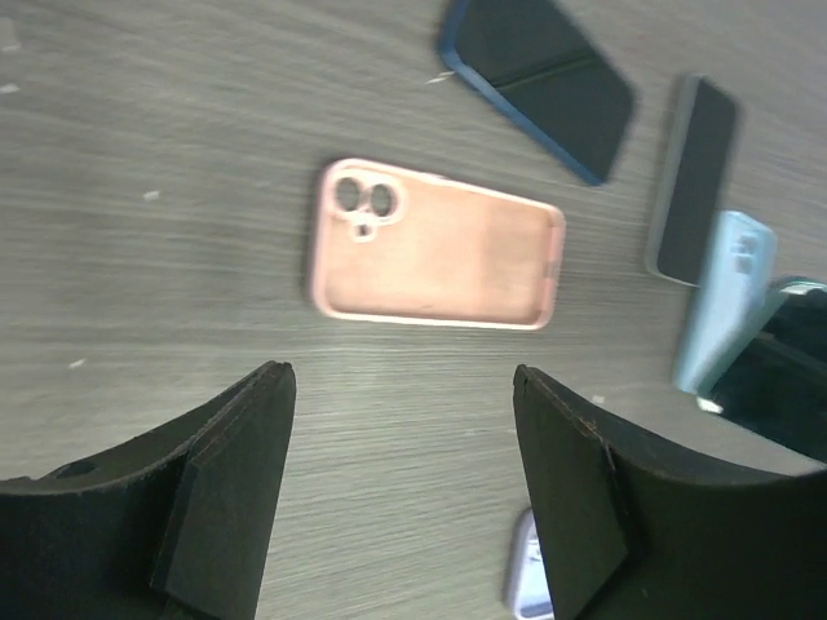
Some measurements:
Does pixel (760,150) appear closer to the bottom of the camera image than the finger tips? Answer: no
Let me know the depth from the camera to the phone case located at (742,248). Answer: 16.8 inches
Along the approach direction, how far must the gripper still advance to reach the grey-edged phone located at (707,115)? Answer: 10.5 inches
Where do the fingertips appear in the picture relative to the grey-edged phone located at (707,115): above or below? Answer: below
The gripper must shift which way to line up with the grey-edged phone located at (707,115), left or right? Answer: right
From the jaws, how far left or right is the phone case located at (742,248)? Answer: right by 11.1 inches
